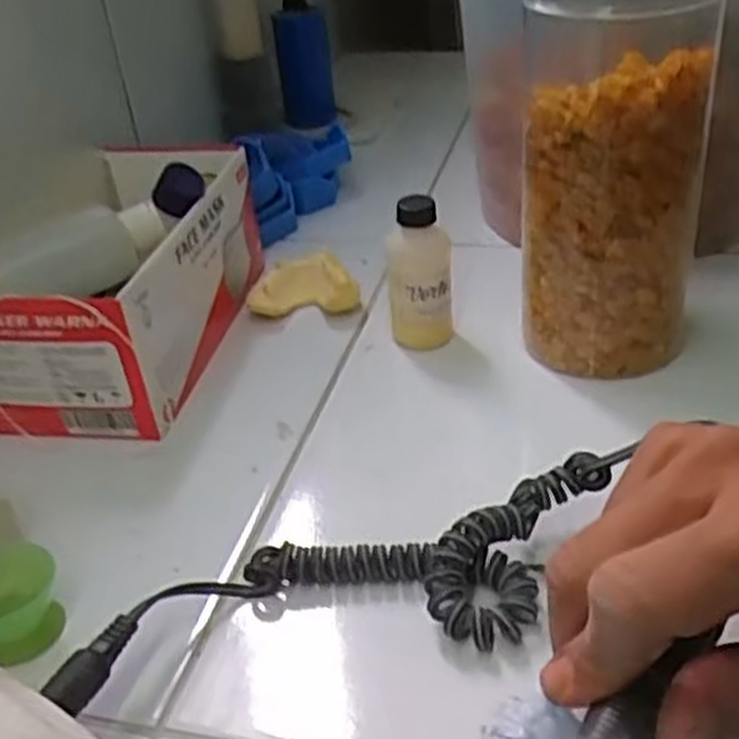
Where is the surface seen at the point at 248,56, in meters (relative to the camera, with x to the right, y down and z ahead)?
(-0.102, -0.264, 0.749)

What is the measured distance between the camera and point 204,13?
73.4cm

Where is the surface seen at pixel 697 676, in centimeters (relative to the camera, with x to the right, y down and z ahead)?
(8.7, 8.2, 22.9)

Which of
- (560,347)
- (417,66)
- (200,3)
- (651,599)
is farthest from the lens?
(417,66)

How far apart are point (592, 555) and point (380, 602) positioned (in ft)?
0.47

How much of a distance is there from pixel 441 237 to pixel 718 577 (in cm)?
29.9

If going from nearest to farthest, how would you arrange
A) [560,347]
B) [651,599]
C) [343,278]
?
1. [651,599]
2. [560,347]
3. [343,278]

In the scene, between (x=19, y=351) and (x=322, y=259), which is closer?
(x=19, y=351)

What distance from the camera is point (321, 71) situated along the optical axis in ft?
2.75

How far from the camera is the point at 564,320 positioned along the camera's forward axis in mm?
463

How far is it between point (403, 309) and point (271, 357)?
0.10 m

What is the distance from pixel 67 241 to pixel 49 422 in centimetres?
9.6

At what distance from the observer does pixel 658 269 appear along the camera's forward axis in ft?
1.44

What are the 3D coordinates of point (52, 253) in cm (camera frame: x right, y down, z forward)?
(-16.5, -6.0, 46.0)

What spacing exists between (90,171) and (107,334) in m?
0.22

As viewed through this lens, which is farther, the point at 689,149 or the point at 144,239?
the point at 144,239

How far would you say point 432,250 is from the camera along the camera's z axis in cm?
48.2

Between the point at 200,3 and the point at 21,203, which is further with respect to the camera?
the point at 200,3

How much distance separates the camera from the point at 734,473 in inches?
9.13

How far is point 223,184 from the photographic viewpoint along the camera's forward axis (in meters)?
0.55

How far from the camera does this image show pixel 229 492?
53.8cm

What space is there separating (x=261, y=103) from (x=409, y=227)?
1.191 feet

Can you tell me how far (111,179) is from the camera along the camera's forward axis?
60.4cm
